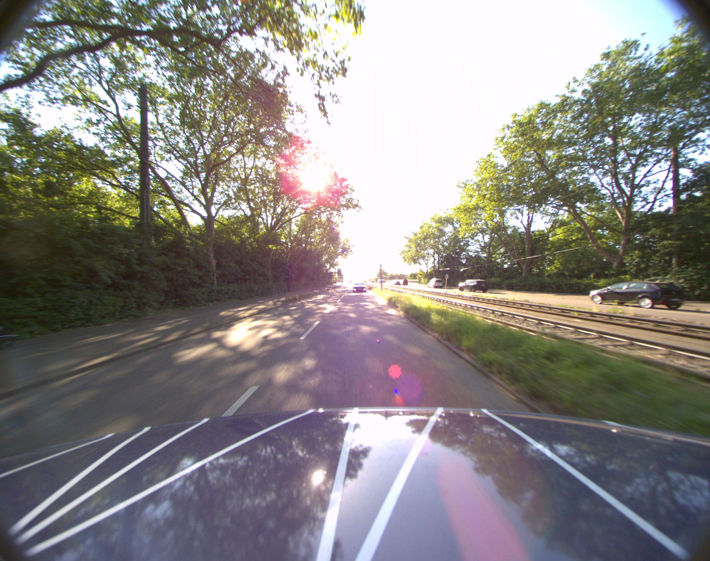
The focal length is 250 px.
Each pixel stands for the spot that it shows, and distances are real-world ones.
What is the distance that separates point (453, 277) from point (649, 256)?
35713 mm

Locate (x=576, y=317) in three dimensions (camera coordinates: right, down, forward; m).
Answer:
(8.71, 1.34, 9.87)

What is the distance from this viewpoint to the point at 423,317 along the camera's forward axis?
8.06 meters

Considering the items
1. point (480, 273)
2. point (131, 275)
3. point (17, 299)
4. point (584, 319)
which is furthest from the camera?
point (480, 273)

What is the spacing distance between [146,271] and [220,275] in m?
6.86

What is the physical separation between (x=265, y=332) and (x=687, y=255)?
85.1 ft

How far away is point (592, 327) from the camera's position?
285 inches

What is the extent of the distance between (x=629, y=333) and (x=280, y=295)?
84.0 ft

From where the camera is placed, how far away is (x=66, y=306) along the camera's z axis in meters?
8.32

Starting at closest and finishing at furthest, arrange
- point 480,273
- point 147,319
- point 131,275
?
point 147,319, point 131,275, point 480,273

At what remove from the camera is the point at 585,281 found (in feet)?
77.2

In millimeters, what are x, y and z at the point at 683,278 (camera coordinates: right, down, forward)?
(21370, -273, 16271)

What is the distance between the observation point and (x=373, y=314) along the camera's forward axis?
1241cm

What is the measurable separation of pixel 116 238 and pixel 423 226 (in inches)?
2287

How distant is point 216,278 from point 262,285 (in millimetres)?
6888

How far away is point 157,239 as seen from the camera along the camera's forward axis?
14.3 m

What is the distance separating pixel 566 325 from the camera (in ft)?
25.8

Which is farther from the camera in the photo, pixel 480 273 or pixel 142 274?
pixel 480 273

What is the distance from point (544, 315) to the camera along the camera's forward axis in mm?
10030

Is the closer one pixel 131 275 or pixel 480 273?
pixel 131 275

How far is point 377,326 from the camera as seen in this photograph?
890 centimetres

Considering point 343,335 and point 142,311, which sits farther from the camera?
point 142,311

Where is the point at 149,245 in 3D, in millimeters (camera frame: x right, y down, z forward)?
(-10035, -1829, 12076)
